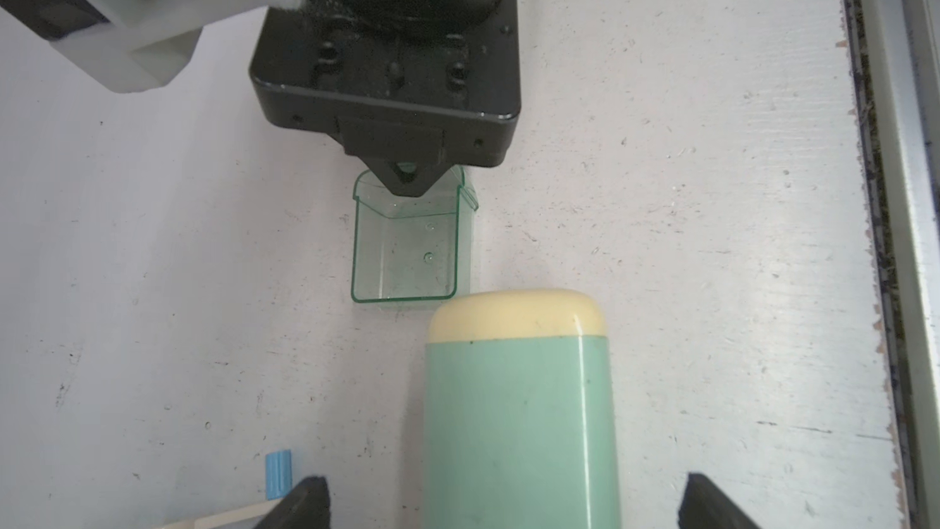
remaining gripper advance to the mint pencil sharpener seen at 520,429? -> 22 mm
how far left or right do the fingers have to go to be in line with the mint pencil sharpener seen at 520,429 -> right by 11 mm
